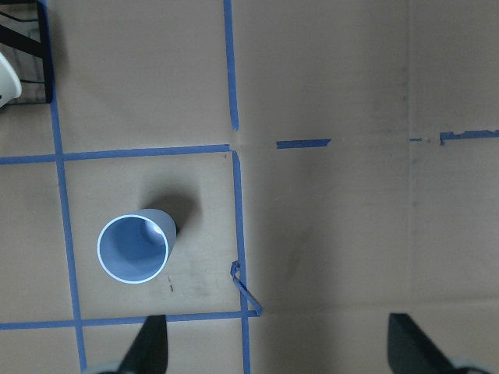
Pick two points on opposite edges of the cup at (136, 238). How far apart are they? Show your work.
Real size ~ 8.2 cm
Edge pixels: (136, 211), (136, 283)
Size in the image = 283 - 211 = 72 px
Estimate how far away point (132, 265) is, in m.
0.442
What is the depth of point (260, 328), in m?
0.524
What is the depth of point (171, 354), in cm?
52.9
